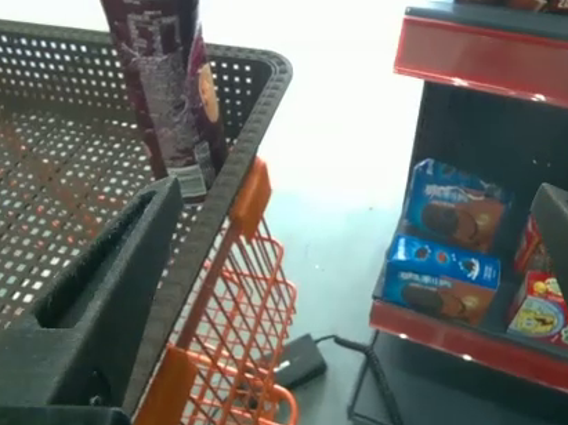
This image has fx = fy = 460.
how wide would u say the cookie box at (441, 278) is 13.0 cm
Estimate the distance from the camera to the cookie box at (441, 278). 53.7 cm
